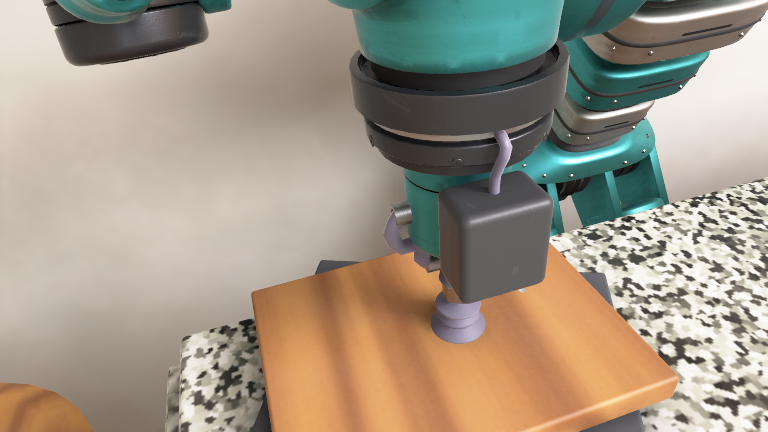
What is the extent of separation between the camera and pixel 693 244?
1.027ft

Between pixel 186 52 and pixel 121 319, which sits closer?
pixel 186 52

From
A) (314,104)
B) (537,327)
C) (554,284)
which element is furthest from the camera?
(314,104)

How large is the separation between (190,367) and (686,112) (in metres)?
1.16

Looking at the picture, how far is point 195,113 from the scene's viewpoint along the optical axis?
0.80 m

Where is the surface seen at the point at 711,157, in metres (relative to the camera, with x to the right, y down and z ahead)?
(0.755, -0.135, 1.205)

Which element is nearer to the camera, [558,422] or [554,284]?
[558,422]

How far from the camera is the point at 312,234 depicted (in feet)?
3.25

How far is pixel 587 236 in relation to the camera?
327mm

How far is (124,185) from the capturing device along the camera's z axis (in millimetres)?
833

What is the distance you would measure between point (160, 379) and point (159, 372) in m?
0.02

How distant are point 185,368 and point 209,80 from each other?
23.96 inches

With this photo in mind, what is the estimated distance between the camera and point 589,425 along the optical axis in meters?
0.21

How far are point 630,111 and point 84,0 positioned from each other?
605mm

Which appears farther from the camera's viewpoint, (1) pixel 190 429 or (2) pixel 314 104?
(2) pixel 314 104

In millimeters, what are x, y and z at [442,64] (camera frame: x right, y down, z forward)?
(16, -41, 140)

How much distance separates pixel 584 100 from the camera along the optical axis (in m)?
0.59

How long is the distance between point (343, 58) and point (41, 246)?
0.57 m

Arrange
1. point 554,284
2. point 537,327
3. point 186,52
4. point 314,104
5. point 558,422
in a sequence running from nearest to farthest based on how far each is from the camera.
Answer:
point 558,422 < point 537,327 < point 554,284 < point 186,52 < point 314,104

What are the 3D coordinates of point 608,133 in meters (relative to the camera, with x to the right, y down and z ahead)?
(0.289, -0.106, 0.673)

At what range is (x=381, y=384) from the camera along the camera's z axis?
0.22m

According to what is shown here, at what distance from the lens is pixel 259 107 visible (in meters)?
0.83
